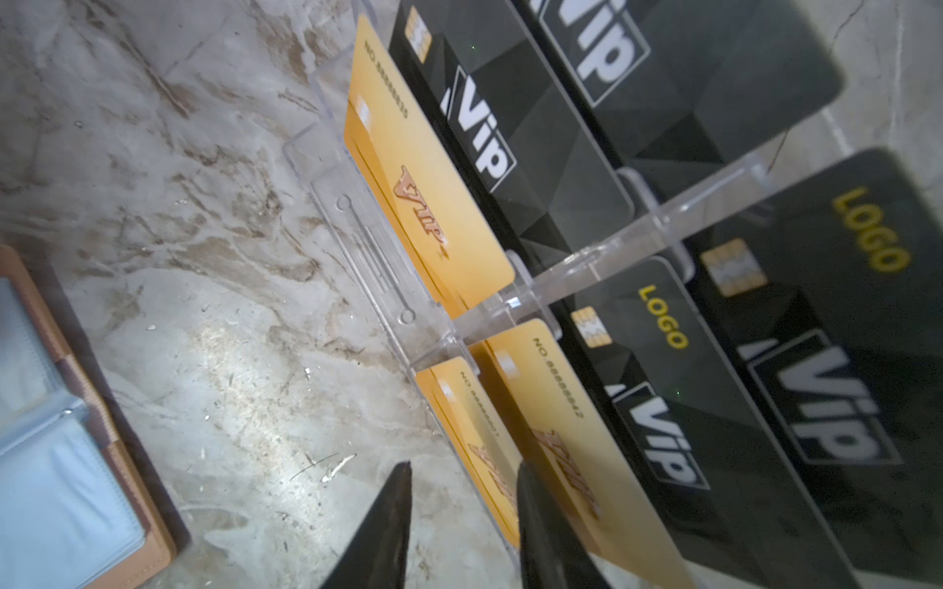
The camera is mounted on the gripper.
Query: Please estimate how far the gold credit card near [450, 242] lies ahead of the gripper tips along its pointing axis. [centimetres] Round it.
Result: 4
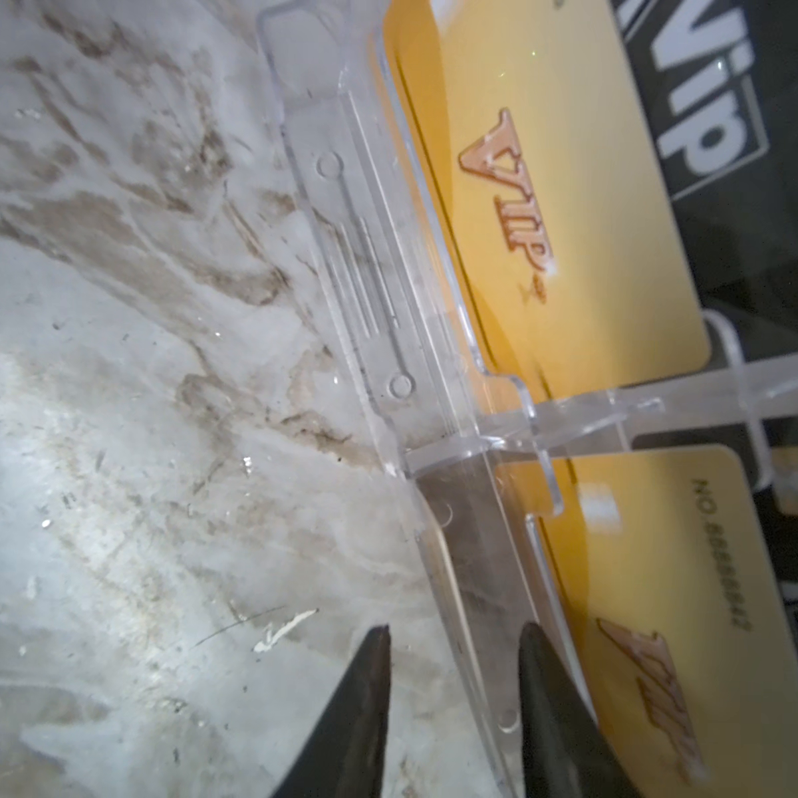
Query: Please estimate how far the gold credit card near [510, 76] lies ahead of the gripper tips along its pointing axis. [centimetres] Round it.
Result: 4
